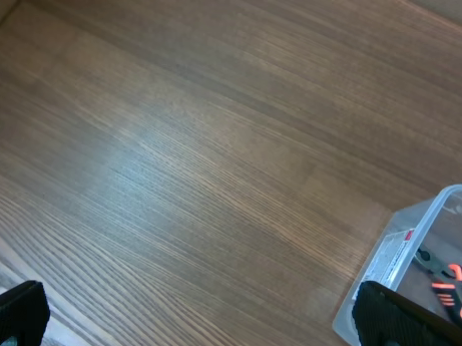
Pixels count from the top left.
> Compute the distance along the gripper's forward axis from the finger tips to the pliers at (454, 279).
20.7 centimeters.
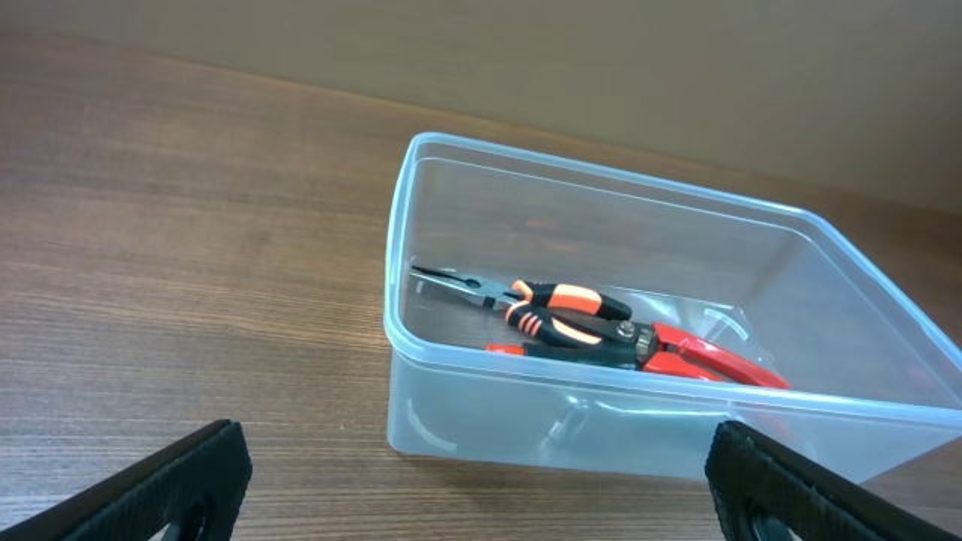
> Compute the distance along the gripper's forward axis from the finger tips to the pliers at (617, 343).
21.4 centimeters.
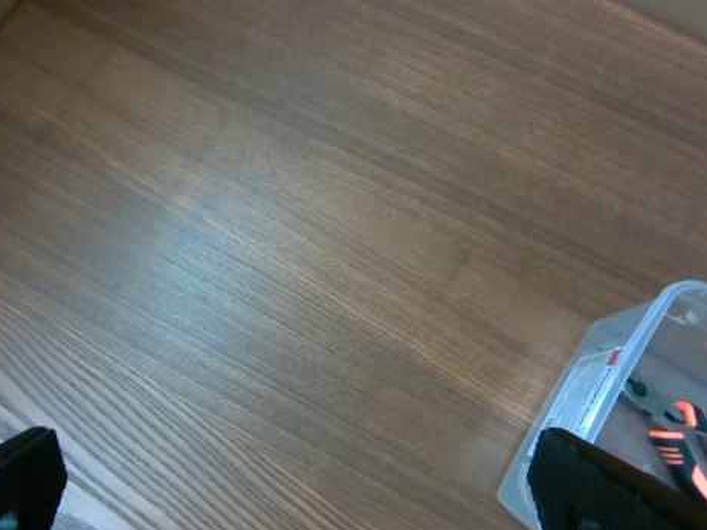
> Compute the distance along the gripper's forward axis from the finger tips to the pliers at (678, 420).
20.9 centimeters.
